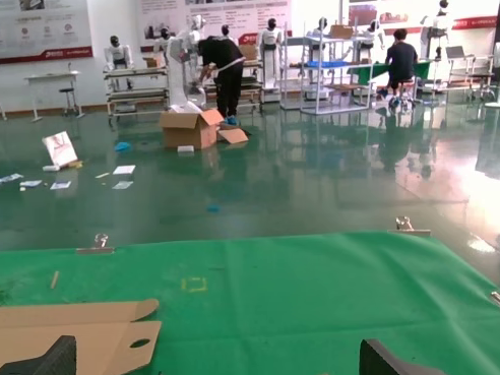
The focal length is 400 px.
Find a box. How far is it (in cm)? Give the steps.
Position in the image: (184, 128)
Edge pixels: (163, 131), (216, 128)
Apparent size = sqrt((216 - 163)**2 + (131 - 128)**2) = 53 px
True size ~ 63.4 cm
Distance = focal length * true size / apparent size = 400 * 63.4 / 53 = 478.5 cm
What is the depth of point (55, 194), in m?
3.531
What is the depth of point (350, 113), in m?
6.158
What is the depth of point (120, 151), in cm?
486.9
